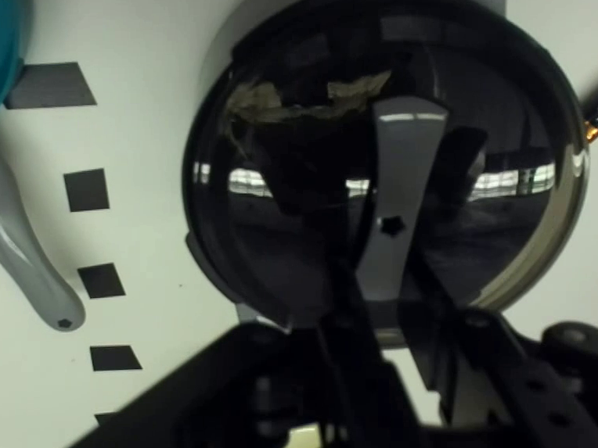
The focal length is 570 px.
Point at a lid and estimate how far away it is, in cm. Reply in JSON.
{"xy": [371, 47], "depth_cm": 14.0}
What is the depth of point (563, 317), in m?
0.316
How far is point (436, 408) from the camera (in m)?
0.351
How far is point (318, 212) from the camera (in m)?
0.159
